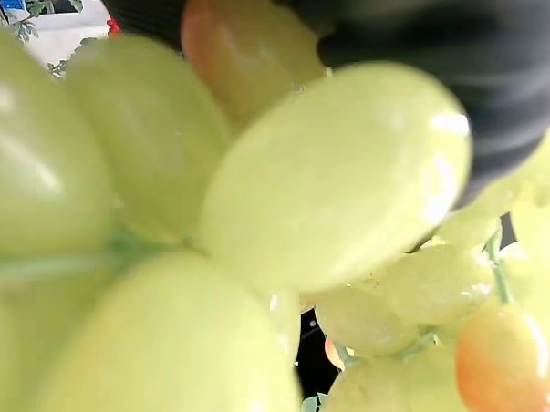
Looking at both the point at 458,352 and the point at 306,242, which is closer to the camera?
the point at 306,242

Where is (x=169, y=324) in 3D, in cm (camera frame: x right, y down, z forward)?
(-1.8, 2.0, 4.7)

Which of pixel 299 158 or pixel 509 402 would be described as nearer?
pixel 299 158

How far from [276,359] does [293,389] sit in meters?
0.017

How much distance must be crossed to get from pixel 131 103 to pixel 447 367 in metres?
0.110

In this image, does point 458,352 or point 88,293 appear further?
point 458,352

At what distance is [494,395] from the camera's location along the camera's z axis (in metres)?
0.074

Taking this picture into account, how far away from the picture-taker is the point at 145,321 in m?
0.048

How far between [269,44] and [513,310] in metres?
0.098

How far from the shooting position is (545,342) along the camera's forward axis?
76 millimetres

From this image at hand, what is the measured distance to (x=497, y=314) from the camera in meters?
0.082

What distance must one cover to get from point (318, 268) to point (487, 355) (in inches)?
2.49

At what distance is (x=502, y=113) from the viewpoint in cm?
5.4

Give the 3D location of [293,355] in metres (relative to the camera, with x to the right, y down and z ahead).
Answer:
(0.005, 0.039, 0.073)

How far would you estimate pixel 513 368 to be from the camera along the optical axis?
0.073 metres

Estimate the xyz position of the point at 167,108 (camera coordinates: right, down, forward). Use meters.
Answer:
(-0.022, -0.020, 0.059)

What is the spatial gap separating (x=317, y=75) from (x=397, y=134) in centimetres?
2.3

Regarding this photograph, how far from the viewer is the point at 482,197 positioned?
0.086 metres

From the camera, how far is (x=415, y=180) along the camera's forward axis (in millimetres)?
51

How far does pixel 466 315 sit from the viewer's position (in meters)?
0.086
